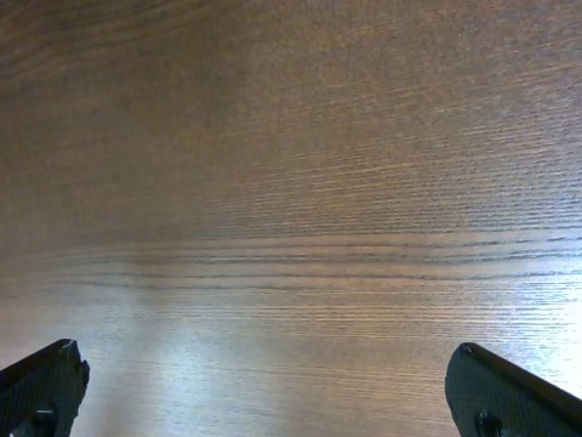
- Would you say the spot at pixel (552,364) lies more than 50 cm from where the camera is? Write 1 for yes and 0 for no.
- 0
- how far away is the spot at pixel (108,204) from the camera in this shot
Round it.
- 28 cm.
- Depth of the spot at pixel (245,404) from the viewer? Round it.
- 31 cm.
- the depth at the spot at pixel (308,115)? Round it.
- 22 cm.
